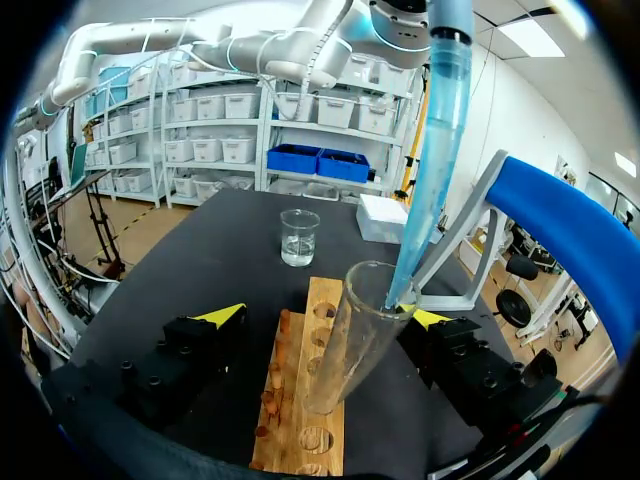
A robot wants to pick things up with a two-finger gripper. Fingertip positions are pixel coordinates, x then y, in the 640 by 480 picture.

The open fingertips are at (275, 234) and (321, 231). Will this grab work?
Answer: Yes

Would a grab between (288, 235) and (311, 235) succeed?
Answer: No

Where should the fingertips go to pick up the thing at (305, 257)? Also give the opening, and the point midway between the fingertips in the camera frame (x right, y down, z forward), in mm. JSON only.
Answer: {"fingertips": [[273, 231], [323, 236]], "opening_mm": 87, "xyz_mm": [-44, 0, 360]}

